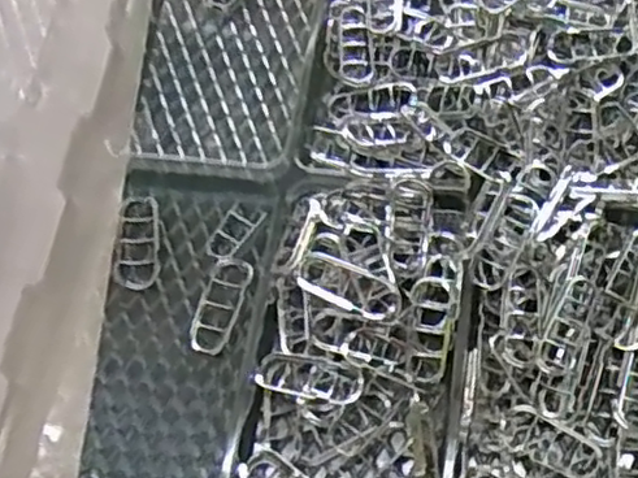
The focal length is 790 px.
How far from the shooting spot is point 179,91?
1.655 ft

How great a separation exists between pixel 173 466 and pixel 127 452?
0.025m

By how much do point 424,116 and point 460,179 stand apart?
51mm

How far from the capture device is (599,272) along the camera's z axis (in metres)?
0.400

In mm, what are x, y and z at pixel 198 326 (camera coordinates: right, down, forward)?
(-59, 47, 441)

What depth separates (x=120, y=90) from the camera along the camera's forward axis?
502 mm

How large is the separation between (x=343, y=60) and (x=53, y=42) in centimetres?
17.0

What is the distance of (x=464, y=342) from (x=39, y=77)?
29.2 cm

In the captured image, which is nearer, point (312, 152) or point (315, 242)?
point (315, 242)

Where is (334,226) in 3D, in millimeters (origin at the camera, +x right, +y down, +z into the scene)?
(11, -6, 428)

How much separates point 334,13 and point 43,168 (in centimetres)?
18.4

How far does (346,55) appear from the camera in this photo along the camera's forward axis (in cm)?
48.2

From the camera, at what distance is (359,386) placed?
1.321ft

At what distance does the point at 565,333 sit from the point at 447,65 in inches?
6.75

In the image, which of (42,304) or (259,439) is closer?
(259,439)

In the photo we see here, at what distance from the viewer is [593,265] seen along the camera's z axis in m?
0.400

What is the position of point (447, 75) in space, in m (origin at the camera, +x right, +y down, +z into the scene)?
(0.076, -0.094, 0.456)

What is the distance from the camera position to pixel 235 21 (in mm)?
520

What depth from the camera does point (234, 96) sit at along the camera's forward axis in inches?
19.80

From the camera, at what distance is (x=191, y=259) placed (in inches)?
18.12
